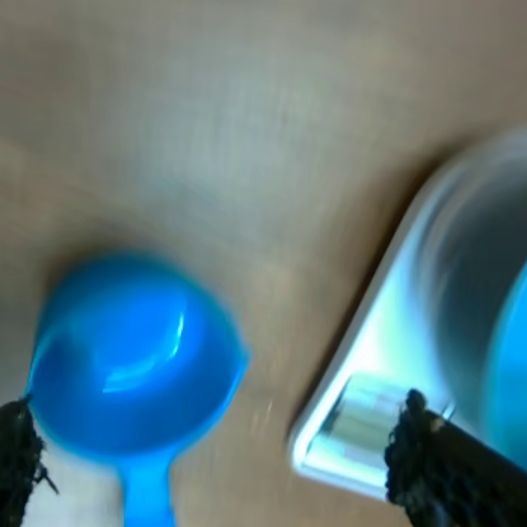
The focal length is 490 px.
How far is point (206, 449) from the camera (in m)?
0.275
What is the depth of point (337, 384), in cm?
26.6
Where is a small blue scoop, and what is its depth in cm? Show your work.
Position in the image: (141, 358)
Edges: (89, 458), (176, 271)
Size in pixels = √((176 - 89)² + (458 - 271)²) = 206 px
Actual size ≈ 9.5 cm
Depth = focal length · actual size / size in pixels = 490 · 9.5 / 206 = 22.6 cm
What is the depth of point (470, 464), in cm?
7.2
